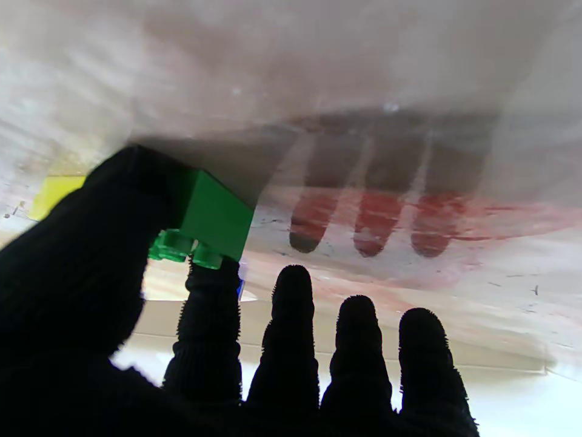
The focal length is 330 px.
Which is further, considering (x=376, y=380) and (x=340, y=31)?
(x=376, y=380)

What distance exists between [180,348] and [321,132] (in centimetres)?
9.4

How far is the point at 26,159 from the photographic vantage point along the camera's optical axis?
0.124 meters

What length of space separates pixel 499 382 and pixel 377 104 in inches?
16.53

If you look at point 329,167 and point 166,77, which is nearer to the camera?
point 166,77

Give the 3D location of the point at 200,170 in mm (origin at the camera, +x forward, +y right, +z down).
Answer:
(98, -27, -14)

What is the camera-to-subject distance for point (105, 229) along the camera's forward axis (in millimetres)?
63

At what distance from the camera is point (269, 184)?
10.2 cm

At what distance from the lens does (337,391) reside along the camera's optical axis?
0.114 meters

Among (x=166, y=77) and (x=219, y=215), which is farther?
(x=219, y=215)

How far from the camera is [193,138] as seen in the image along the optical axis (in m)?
0.086

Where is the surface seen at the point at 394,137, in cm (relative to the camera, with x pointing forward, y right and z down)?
(7.1, 2.2, -1.7)

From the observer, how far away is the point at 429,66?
0.055m

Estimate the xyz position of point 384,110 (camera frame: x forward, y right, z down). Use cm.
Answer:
(6.5, 1.7, -2.0)

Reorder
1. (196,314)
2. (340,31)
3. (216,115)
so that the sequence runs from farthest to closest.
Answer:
(196,314), (216,115), (340,31)

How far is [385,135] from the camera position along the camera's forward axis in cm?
7.1

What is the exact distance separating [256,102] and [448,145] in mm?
41

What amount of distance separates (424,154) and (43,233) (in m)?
0.079

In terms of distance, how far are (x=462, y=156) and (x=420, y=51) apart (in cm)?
3.0

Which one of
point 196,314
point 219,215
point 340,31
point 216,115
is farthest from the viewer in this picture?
point 196,314

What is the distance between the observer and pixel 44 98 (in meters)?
0.081

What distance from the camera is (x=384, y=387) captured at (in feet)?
0.393

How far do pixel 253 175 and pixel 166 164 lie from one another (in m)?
0.027
